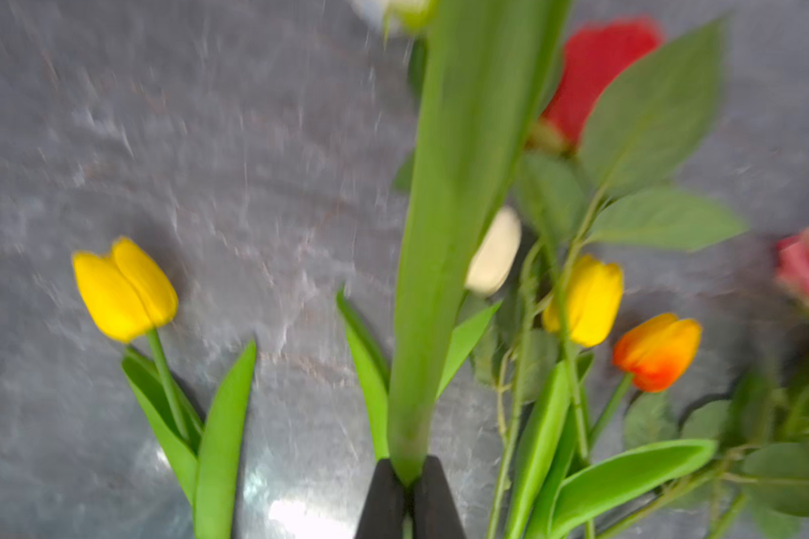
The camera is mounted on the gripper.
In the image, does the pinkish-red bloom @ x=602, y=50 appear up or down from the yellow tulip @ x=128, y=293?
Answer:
up
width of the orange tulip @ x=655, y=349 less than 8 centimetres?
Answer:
yes
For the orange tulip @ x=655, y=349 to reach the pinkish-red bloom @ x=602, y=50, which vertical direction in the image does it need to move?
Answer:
up
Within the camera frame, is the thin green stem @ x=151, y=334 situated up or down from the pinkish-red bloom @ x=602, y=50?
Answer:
down
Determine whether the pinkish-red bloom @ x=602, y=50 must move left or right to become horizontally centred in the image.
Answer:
left
